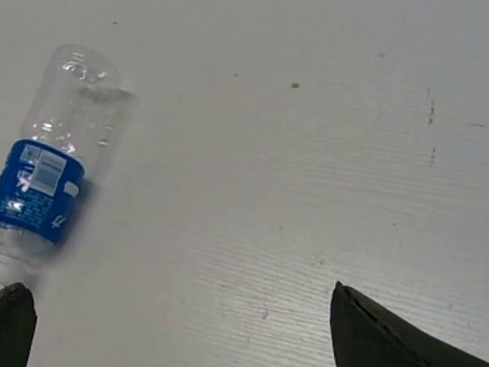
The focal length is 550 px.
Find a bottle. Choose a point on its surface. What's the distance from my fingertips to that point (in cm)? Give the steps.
Where the fingertips would meet: pixel (181, 298), depth ≈ 14.9 cm
Bottle: pixel (81, 100), depth ≈ 52.9 cm
Ahead = object depth - fingertip depth = 52.9 - 14.9 = 38.0 cm
Right of the fingertips ≈ -11.2 cm
Down from the fingertips ≈ -14.7 cm
Distance = sqrt(ahead^2 + right^2 + down^2) = sqrt(38.0^2 + (-11.2)^2 + (-14.7)^2) = 42.3 cm
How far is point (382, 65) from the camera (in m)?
0.450
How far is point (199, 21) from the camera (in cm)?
52.4
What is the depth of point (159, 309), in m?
0.428
